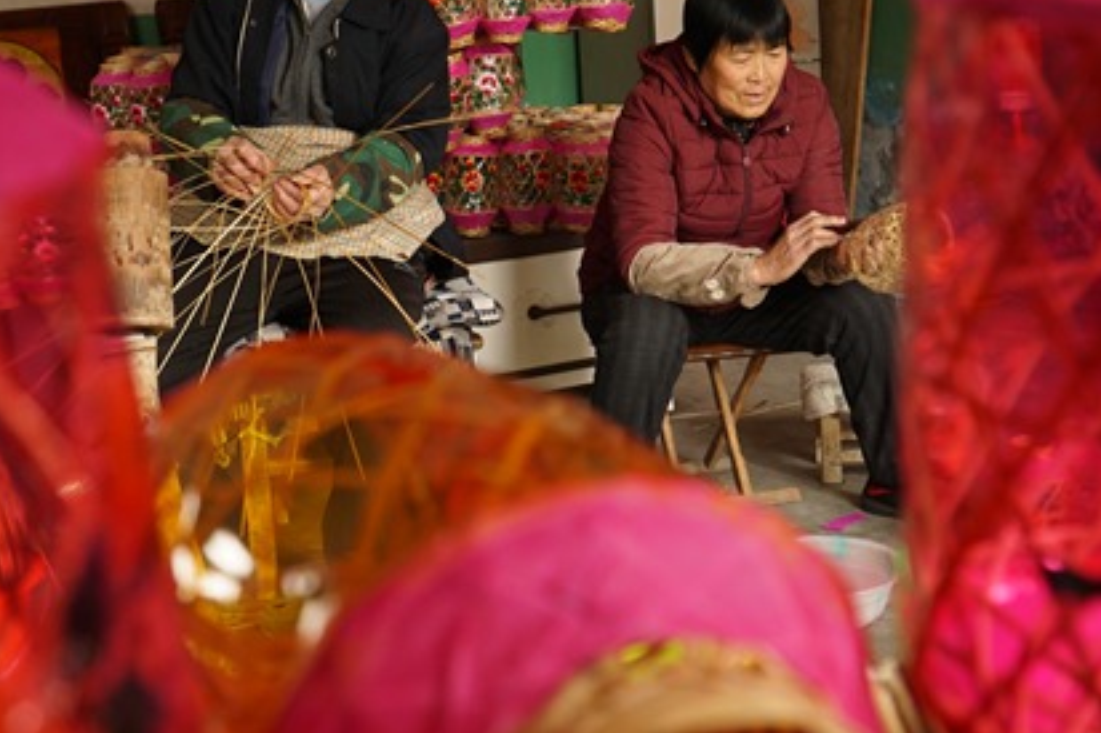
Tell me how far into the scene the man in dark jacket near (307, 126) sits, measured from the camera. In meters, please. Around 3.760 meters
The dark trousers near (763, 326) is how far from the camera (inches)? Around 150.9 inches
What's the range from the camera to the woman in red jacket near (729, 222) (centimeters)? Around 385.0 centimeters
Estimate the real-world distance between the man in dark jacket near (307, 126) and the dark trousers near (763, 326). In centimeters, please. Around 86.2 centimeters
